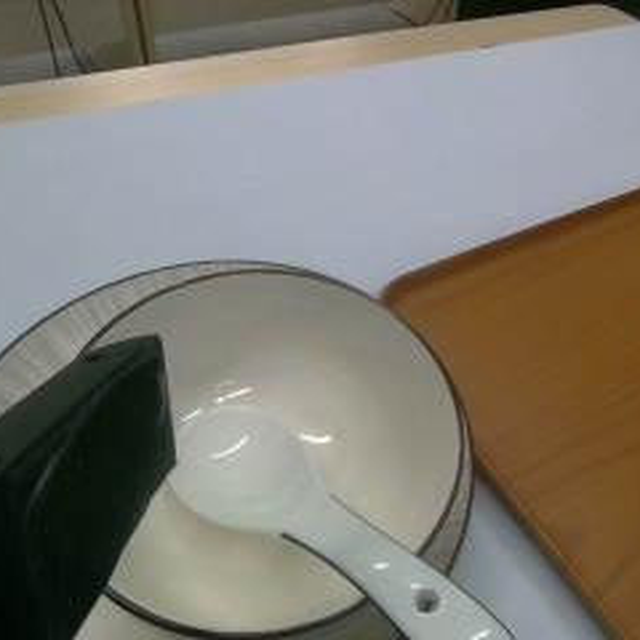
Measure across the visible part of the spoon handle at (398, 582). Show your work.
Actual size ≈ 1.4 cm
Edge pixels: (379, 607), (417, 559)
Apparent size = sqrt((417 - 379)^2 + (607 - 559)^2) = 61 px
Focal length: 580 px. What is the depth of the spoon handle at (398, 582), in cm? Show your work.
Distance from the camera = focal length * actual size / apparent size = 580 * 1.4 / 61 = 13.3 cm
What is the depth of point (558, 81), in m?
0.512
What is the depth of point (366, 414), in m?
0.199
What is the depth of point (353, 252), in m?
0.326
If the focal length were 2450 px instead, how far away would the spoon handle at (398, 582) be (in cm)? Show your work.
Distance from the camera = focal length * actual size / apparent size = 2450 * 1.4 / 61 = 56.2 cm
